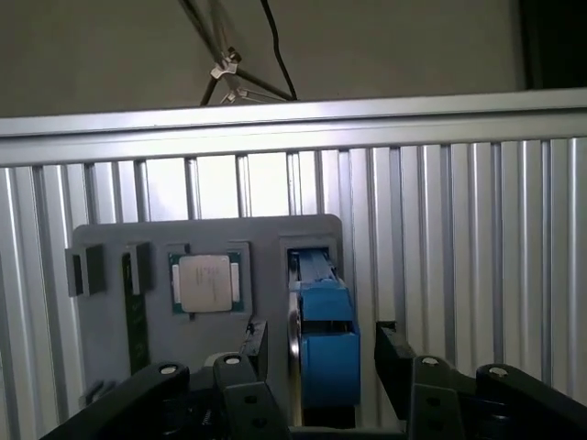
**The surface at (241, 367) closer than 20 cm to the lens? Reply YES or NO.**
YES.

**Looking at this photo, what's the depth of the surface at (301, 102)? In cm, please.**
27.9 cm.

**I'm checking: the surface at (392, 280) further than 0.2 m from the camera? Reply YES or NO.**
YES.

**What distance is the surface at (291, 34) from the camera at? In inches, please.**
41.7 in.

